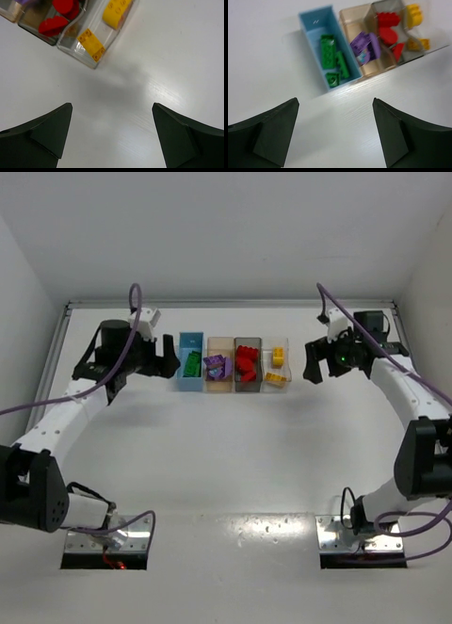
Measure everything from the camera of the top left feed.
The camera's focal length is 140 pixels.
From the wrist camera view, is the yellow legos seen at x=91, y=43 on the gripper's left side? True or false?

true

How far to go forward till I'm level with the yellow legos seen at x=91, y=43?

15.6cm more.

